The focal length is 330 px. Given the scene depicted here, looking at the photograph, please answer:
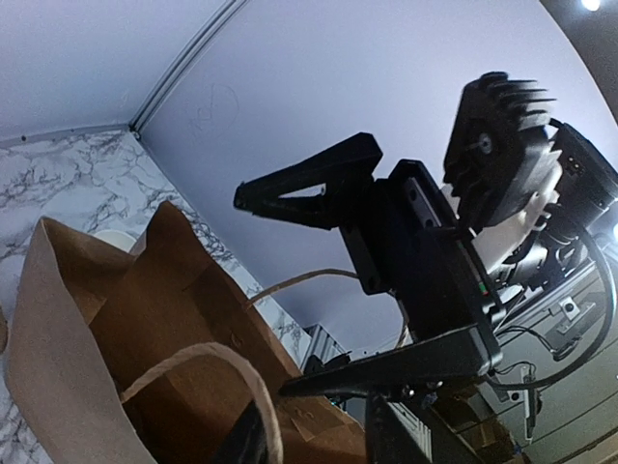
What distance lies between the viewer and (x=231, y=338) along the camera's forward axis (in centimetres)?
22.0

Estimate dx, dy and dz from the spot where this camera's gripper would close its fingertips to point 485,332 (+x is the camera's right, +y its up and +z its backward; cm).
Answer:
(7.0, 1.4, -2.6)

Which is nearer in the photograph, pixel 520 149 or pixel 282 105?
pixel 520 149

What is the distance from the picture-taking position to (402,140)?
656 millimetres

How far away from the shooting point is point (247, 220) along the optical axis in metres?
0.789

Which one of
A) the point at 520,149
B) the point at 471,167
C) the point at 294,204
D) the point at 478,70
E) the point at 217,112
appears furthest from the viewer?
the point at 217,112

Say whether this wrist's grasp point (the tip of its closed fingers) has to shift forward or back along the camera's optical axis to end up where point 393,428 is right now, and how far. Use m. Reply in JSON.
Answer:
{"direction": "back", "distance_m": 0.023}

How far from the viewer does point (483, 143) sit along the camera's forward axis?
0.101 meters

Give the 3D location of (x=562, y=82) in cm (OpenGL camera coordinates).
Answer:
(55.2, 34.6, -52.5)

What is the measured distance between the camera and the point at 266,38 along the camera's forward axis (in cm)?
63.8

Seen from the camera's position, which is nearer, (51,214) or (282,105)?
(51,214)

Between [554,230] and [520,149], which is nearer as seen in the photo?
[520,149]

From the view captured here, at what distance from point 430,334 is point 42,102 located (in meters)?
0.701

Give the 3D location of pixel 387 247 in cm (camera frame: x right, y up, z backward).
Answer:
(4.2, -0.6, -18.3)

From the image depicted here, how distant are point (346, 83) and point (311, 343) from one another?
0.607 m

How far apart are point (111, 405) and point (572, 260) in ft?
1.056

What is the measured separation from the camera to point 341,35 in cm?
60.6

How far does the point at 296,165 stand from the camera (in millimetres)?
158

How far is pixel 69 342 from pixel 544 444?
442.9cm

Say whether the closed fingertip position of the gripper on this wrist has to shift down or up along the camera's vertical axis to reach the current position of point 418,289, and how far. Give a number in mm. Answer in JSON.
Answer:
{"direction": "up", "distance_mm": 27}

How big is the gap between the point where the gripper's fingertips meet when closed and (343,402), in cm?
69.9

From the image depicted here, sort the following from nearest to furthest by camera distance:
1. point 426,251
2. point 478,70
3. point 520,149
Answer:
point 520,149, point 426,251, point 478,70

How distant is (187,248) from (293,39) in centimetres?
61.3

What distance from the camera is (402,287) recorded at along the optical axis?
0.173 metres

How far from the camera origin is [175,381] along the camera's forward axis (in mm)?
262

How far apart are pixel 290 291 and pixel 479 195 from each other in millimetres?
742

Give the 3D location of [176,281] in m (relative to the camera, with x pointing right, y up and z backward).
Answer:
(-0.102, -0.032, -0.224)
